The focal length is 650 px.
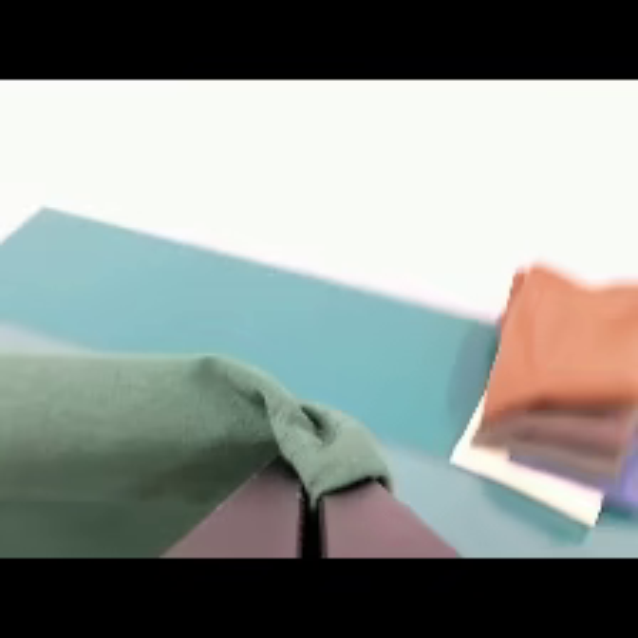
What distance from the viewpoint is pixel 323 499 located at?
0.133m

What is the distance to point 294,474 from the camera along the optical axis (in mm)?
141

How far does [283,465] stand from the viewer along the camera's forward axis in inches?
5.73

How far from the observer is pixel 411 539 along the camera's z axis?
0.109 meters

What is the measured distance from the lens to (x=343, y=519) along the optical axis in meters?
0.120

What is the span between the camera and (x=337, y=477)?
13.6 cm

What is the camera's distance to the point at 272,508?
0.404 ft

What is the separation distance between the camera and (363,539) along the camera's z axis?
11.0 cm
